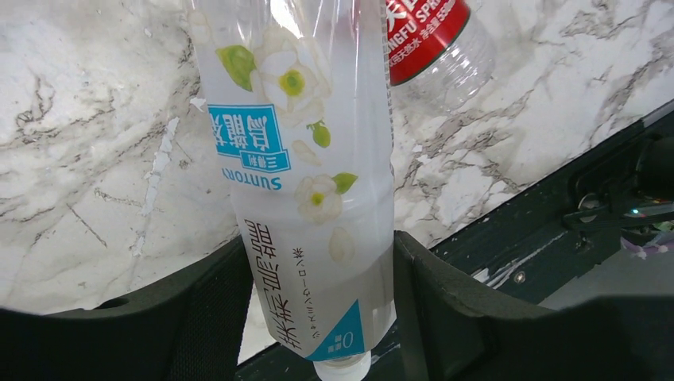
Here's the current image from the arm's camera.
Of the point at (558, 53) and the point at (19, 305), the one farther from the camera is the point at (558, 53).
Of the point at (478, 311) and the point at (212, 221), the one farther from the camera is the point at (212, 221).
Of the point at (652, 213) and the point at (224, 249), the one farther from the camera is the point at (652, 213).
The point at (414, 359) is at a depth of 10.3 centimeters.
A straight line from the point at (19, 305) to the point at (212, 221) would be 11.6 centimeters long.
